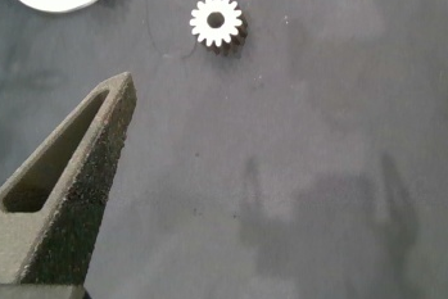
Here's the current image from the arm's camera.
In this image, the depth of the smaller gear seen at (x=218, y=22) is roughly 33.3 centimeters.
In reality, the smaller gear seen at (x=218, y=22) is 4.0 centimeters wide.
